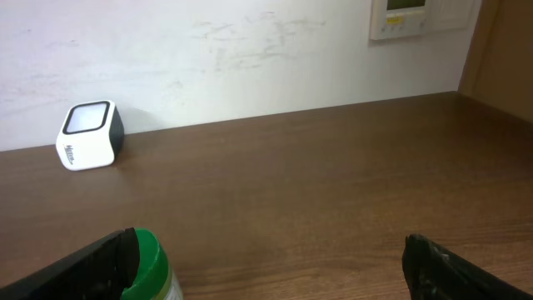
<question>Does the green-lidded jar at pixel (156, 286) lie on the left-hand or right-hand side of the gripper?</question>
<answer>In this image, the green-lidded jar at pixel (156, 286) sits on the gripper's left.</answer>
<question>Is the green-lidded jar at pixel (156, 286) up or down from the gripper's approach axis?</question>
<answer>To aim directly at the green-lidded jar at pixel (156, 286), the end effector must shift, in its own frame, down.</answer>
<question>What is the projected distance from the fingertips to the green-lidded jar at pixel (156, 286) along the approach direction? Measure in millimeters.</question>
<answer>The approach-axis offset between the TCP and the green-lidded jar at pixel (156, 286) is 58 mm.</answer>
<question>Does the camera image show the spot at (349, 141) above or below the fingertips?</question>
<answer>In the camera image, the spot at (349, 141) is above the fingertips.</answer>
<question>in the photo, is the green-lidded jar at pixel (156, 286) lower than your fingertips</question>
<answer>Yes.</answer>
